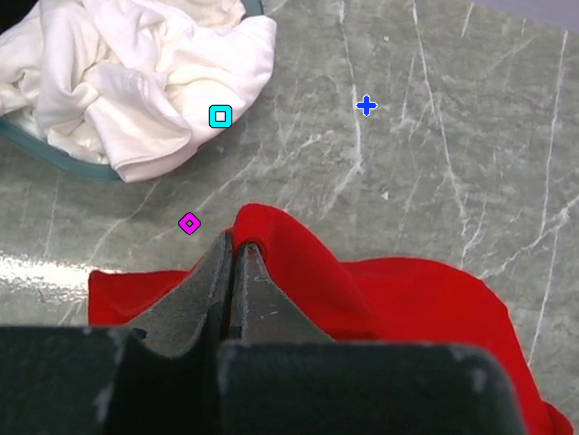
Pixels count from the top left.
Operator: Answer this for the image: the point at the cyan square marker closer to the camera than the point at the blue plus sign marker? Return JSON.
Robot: {"result": true}
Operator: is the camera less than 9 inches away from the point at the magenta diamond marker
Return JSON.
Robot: {"result": false}
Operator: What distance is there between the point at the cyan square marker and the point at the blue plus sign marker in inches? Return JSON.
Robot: {"result_in": 8.3}
